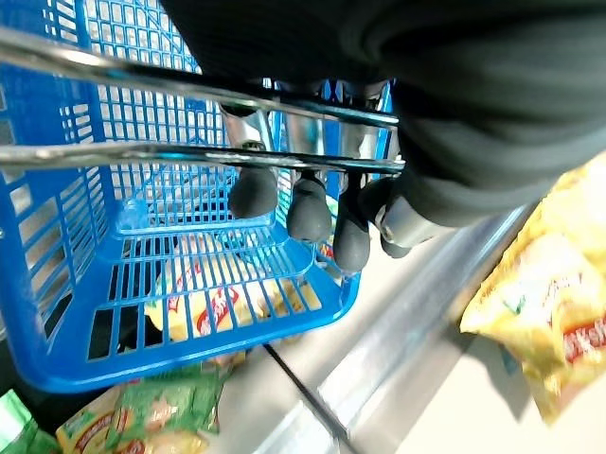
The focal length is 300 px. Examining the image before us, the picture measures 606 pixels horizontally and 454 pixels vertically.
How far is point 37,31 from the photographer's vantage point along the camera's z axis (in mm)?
192

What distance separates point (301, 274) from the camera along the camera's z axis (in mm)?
306

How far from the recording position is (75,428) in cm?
44.6

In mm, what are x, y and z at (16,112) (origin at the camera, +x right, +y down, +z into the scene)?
(-160, -70, 158)

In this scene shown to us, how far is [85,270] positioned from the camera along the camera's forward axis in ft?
0.882

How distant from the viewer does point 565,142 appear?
0.055 meters

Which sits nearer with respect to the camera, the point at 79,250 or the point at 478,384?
the point at 79,250

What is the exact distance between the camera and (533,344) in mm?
347

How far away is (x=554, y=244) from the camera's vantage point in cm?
34.7

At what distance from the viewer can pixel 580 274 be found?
1.106ft

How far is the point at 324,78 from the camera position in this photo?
8.4 cm

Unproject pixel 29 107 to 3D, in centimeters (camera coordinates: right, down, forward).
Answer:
(-16.8, -8.0, 17.5)

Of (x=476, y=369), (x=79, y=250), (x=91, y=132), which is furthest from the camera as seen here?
(x=476, y=369)

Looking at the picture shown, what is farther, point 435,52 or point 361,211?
point 361,211

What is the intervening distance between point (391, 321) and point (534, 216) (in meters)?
0.243

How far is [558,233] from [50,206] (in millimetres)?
504

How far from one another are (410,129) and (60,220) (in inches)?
9.92

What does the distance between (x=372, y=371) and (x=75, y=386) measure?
0.217 m

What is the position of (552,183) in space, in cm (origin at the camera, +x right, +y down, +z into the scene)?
(5.6, -1.4, 6.9)

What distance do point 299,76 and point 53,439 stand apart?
636 millimetres

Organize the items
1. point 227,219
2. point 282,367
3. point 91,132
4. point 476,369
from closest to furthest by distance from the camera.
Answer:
point 91,132 < point 227,219 < point 476,369 < point 282,367

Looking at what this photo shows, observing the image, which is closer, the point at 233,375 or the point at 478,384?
the point at 478,384
